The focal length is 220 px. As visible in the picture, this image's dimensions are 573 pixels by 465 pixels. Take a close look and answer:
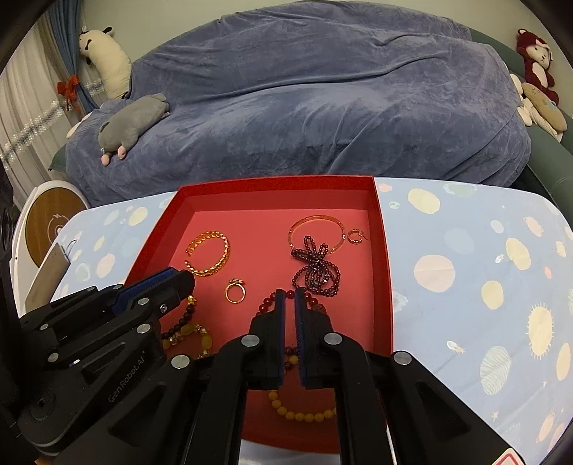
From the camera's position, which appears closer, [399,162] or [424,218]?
[424,218]

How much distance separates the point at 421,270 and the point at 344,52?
3.332 ft

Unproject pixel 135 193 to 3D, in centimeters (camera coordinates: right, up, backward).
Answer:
(-67.5, 18.3, -83.1)

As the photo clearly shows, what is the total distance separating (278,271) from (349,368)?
0.534 ft

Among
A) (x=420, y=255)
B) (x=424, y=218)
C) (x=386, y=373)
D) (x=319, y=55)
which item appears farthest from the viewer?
(x=319, y=55)

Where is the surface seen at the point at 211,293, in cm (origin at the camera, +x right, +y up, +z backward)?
(-7.7, -6.2, -21.6)

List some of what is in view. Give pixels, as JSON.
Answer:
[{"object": "hoop earring", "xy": [355, 237]}]

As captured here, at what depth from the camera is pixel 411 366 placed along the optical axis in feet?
0.191

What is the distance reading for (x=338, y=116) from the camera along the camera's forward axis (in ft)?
2.010

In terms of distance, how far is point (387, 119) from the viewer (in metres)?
0.586

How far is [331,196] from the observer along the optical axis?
0.812 ft

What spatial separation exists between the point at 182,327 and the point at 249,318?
70 mm

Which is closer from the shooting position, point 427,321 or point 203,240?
point 427,321

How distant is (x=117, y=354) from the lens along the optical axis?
61 millimetres

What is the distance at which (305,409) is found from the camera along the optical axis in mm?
131

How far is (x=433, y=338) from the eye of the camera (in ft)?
0.482

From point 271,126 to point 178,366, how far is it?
0.703 m

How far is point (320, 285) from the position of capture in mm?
199
